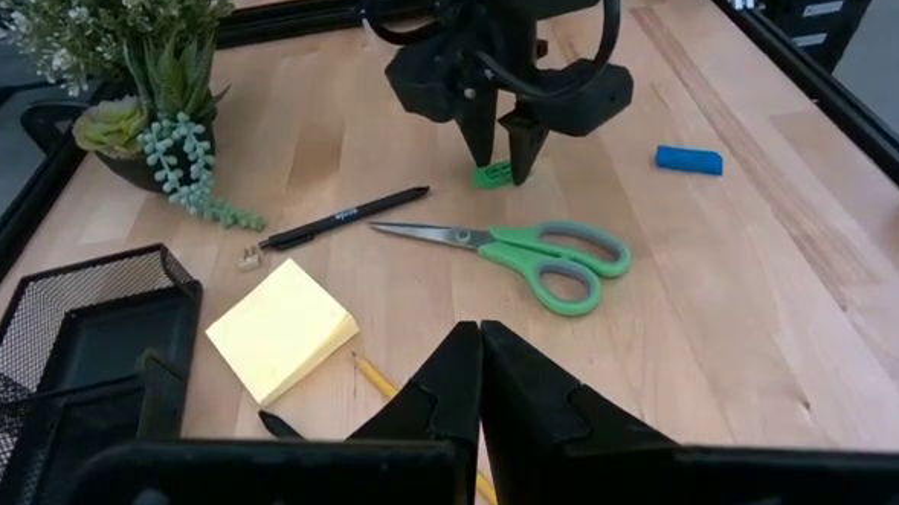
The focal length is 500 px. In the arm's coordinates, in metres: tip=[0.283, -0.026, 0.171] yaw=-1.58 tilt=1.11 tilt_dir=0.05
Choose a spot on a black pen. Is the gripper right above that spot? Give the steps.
Black pen: pixel (290, 238)
Where the gripper would land: below the image
Offset right in the image ~ -0.145 m
Offset up in the image ~ 0.222 m
Image right, in the arm's axes = (cos(yaw), sin(yaw)) = (cos(-1.58), sin(-1.58)) = (-0.009, -1.000)
Image up, in the arm's axes = (-sin(yaw), cos(yaw)) = (1.000, -0.009)
Move = offset right * image right + offset up * image up = -0.145 * (-0.009, -1.000) + 0.222 * (1.000, -0.009) = (0.223, 0.143) m
New position = tip + move = (0.283, -0.026) + (0.223, 0.143) = (0.506, 0.117) m
Length of the move = sqrt(0.223**2 + 0.143**2) = 0.265 m
Lined up (within 0.02 m)? 0.265 >= 0.02, so no
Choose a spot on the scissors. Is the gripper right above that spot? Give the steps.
Scissors: pixel (513, 246)
Where the gripper would land: below the image
Offset right in the image ~ 0.027 m
Offset up in the image ~ 0.189 m
Image right, in the arm's axes = (cos(yaw), sin(yaw)) = (cos(-1.58), sin(-1.58)) = (-0.009, -1.000)
Image up, in the arm's axes = (-sin(yaw), cos(yaw)) = (1.000, -0.009)
Move = offset right * image right + offset up * image up = 0.027 * (-0.009, -1.000) + 0.189 * (1.000, -0.009) = (0.189, -0.029) m
New position = tip + move = (0.283, -0.026) + (0.189, -0.029) = (0.472, -0.055) m
Length of the move = sqrt(0.189**2 + (-0.029)**2) = 0.191 m
Lined up (within 0.02 m)? 0.191 >= 0.02, so no
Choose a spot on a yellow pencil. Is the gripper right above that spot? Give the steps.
Yellow pencil: pixel (364, 366)
Where the gripper would land: below the image
Offset right in the image ~ -0.077 m
Offset up in the image ~ 0.105 m
Image right, in the arm's axes = (cos(yaw), sin(yaw)) = (cos(-1.58), sin(-1.58)) = (-0.009, -1.000)
Image up, in the arm's axes = (-sin(yaw), cos(yaw)) = (1.000, -0.009)
Move = offset right * image right + offset up * image up = -0.077 * (-0.009, -1.000) + 0.105 * (1.000, -0.009) = (0.106, 0.076) m
New position = tip + move = (0.283, -0.026) + (0.106, 0.076) = (0.389, 0.050) m
Length of the move = sqrt(0.106**2 + 0.076**2) = 0.130 m
Lined up (within 0.02 m)? 0.130 >= 0.02, so no
